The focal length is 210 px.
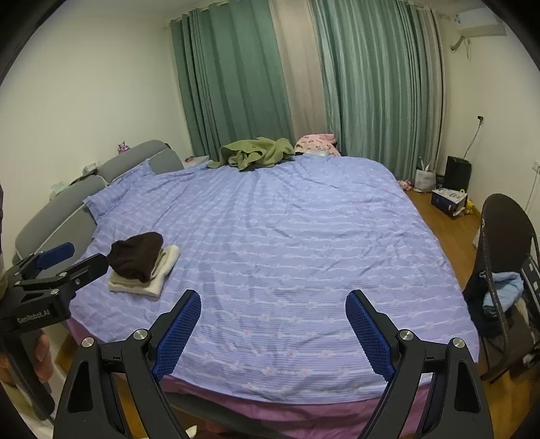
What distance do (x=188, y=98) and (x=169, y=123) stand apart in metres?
0.410

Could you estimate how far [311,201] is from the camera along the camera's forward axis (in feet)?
3.316

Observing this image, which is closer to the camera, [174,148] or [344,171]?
[344,171]

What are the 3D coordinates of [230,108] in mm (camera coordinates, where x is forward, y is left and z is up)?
(2139, 516, 1477)

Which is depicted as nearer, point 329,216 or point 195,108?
point 329,216

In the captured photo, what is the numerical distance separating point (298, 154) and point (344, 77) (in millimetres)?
1093

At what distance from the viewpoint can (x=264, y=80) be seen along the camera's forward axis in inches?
74.36

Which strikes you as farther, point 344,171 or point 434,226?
point 434,226

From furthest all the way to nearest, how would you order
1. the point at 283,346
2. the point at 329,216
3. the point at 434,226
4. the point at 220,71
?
the point at 220,71 → the point at 434,226 → the point at 329,216 → the point at 283,346

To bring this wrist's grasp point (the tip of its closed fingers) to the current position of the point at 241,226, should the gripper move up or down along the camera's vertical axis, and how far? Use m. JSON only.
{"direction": "up", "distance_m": 0.064}

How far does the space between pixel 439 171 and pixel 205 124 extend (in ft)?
10.017

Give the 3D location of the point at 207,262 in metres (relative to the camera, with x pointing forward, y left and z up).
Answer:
(0.743, 0.244, -0.110)

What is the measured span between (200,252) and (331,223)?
1.801 ft

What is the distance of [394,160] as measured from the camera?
211.1 centimetres

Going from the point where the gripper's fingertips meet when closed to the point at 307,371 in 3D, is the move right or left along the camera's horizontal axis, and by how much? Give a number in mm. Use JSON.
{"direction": "right", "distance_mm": 78}

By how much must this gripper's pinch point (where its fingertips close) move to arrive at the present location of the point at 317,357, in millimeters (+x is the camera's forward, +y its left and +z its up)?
(297, -105, -262)

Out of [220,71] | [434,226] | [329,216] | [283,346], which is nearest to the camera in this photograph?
[283,346]

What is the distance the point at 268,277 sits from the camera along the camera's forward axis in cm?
65.1

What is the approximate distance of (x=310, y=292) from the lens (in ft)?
1.915

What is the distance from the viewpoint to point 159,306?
0.604m

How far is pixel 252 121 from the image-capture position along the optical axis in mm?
2233

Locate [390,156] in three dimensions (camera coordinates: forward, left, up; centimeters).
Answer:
(208.0, -138.8, 89.9)

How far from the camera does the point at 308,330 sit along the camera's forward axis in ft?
1.602

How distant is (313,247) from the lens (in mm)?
745

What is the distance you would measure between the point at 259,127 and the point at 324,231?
6.416 feet

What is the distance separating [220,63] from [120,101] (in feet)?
3.974

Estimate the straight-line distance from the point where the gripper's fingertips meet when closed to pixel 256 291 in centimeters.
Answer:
50.6
